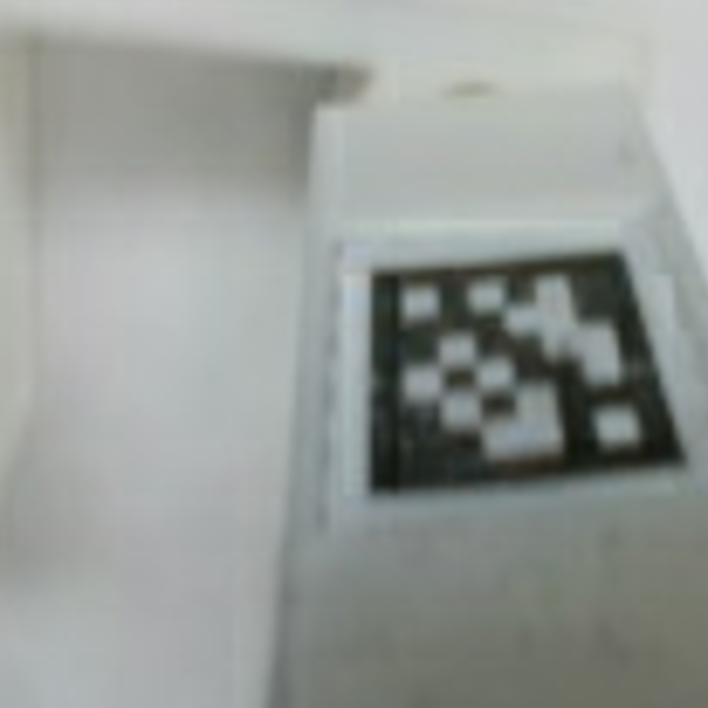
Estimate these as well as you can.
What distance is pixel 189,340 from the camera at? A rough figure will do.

14cm, roughly.

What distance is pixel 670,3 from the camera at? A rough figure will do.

11cm, roughly.

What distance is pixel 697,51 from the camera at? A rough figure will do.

11cm, roughly.

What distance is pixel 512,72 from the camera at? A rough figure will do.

11cm, roughly.

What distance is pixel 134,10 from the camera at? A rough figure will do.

11cm, roughly.

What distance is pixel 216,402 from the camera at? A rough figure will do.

14cm, roughly.

